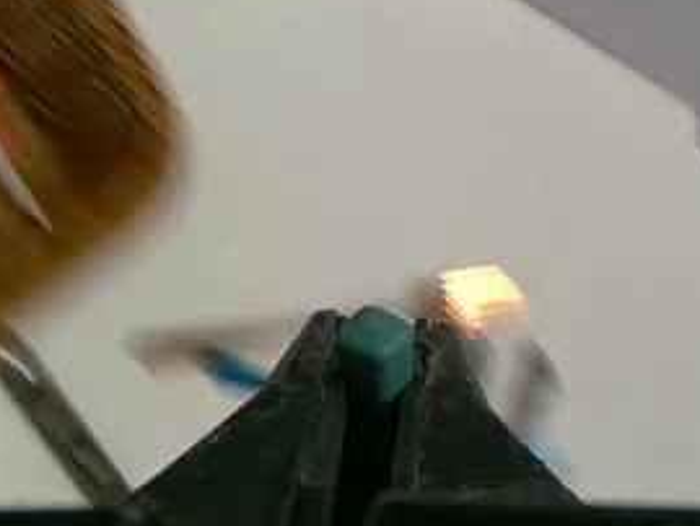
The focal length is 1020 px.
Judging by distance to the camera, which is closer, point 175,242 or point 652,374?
point 175,242

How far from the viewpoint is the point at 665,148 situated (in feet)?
2.297

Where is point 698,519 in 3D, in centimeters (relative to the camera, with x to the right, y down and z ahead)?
(1.2, 0.9, 3.4)

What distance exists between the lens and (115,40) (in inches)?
13.59

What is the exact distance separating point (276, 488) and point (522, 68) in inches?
21.55

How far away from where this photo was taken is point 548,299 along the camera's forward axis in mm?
576

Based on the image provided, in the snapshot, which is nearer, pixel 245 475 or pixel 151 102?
pixel 245 475

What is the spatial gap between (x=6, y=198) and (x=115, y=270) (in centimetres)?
5.4

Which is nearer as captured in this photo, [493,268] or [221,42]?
[221,42]

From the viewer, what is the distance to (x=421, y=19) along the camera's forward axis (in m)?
0.550

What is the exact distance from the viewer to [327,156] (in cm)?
48.5

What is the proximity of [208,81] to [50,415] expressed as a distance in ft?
0.527

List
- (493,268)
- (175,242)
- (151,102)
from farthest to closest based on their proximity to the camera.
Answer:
(493,268) → (175,242) → (151,102)

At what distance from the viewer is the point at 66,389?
1.234ft

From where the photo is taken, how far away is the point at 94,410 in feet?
1.253

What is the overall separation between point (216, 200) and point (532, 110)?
0.800 feet

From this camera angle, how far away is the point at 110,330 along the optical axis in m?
0.392

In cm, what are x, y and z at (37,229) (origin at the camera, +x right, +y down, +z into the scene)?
(-10.7, -1.2, 35.9)

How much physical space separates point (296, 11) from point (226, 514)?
0.433m

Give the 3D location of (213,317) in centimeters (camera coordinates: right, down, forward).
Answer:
(-5.5, 2.2, 42.3)

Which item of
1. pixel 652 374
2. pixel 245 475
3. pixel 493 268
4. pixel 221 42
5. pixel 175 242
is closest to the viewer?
pixel 245 475

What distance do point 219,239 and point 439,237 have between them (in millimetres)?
137

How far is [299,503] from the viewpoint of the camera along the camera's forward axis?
0.269ft
